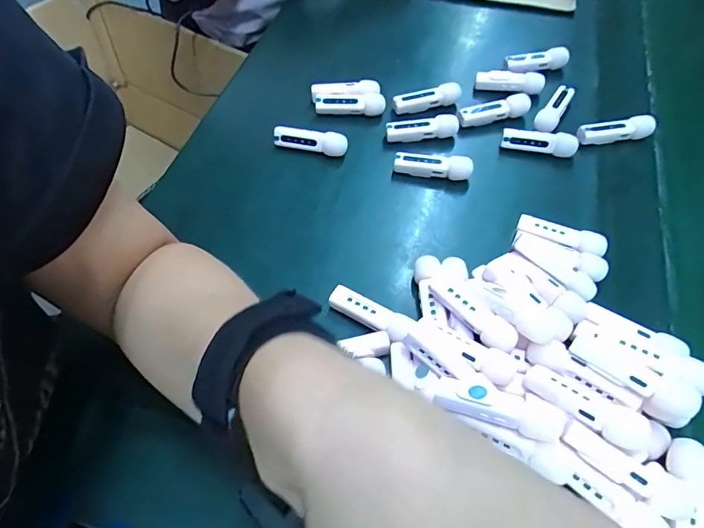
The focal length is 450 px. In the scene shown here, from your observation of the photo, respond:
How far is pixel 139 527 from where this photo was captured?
0.24m

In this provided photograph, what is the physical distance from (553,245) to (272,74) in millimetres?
400

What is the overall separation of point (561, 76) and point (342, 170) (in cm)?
24.9

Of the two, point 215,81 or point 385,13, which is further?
point 215,81

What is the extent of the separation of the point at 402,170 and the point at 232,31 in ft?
1.60

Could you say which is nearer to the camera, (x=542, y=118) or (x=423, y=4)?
(x=542, y=118)

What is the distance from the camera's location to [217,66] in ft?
2.17

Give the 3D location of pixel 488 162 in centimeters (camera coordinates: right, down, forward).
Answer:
(12.5, -9.2, 40.9)

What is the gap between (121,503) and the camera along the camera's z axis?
0.818ft

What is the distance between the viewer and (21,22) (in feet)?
0.59

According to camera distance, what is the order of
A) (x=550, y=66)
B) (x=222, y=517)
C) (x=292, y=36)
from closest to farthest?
(x=222, y=517) < (x=550, y=66) < (x=292, y=36)

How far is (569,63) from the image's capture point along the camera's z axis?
1.487 feet

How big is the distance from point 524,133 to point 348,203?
0.548 ft

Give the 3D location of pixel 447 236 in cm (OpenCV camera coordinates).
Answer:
(7.5, -2.2, 35.5)

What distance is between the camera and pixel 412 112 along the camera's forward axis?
43.2 centimetres

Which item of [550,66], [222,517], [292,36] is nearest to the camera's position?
[222,517]

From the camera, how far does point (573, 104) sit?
42.1 cm

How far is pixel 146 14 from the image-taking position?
64.7 cm

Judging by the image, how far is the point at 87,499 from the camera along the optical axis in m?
0.25

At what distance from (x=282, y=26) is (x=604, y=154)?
50.1 cm

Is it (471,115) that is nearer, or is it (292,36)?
(471,115)

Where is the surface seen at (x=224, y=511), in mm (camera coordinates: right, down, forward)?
(-71, 138, 250)

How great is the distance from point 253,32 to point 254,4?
0.04m
